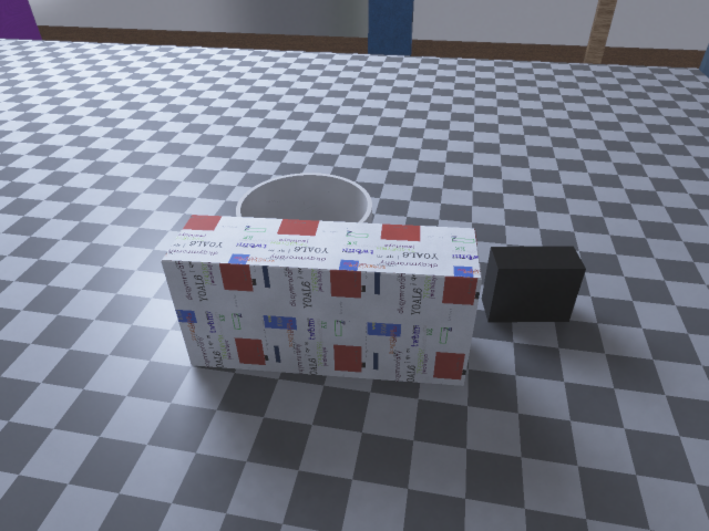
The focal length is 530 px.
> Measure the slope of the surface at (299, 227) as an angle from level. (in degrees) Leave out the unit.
0
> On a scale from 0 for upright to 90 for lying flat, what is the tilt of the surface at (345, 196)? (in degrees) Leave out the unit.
2
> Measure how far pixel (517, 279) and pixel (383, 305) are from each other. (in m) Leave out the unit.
0.118
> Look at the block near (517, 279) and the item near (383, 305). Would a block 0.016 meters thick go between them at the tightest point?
Yes
